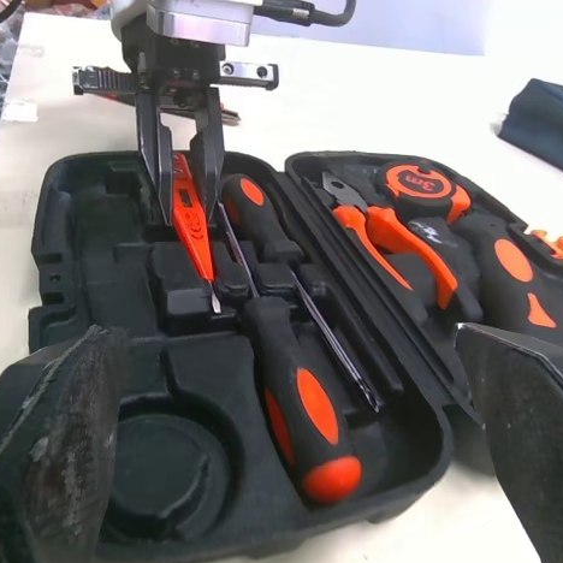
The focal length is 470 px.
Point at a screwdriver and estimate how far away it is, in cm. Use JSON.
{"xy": [190, 221], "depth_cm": 25.9}
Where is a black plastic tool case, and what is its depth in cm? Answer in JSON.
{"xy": [203, 490], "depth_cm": 15.9}
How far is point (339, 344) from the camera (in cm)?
21.4
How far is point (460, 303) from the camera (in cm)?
24.6
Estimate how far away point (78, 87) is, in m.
0.250
